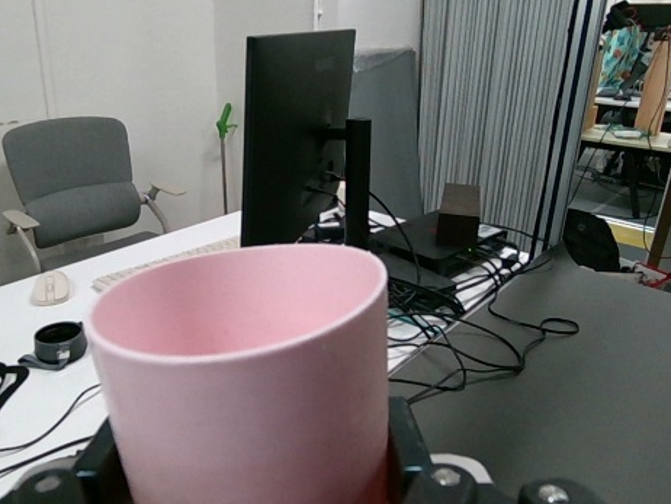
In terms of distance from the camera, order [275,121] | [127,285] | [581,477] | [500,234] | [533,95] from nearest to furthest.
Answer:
[127,285]
[581,477]
[275,121]
[500,234]
[533,95]

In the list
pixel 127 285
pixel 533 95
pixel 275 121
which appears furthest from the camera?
pixel 533 95

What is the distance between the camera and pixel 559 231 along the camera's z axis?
1.193 meters

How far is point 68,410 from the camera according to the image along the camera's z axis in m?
0.726

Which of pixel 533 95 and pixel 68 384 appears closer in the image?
pixel 68 384

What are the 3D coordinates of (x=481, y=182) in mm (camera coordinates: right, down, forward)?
(639, -309, 2512)

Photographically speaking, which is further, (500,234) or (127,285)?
(500,234)

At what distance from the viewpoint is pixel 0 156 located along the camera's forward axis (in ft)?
6.351

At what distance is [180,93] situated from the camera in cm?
245.2

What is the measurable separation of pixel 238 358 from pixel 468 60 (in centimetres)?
248.8

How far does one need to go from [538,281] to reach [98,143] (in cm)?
162.3

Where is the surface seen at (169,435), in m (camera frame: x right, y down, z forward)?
(-0.031, 0.034, 0.104)

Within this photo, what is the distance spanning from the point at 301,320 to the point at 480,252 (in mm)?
1067

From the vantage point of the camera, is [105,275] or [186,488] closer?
[186,488]

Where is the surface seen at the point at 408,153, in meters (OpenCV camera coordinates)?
(0.342, -0.466, 2.663)

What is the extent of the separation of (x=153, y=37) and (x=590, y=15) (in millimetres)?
1811

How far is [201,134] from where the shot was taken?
8.508 ft

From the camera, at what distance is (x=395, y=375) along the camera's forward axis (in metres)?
0.819

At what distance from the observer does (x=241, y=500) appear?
108 millimetres

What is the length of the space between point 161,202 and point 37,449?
197.6 centimetres

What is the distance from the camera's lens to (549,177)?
1.157 metres

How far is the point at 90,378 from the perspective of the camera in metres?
0.791

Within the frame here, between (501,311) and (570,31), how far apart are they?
1.767ft
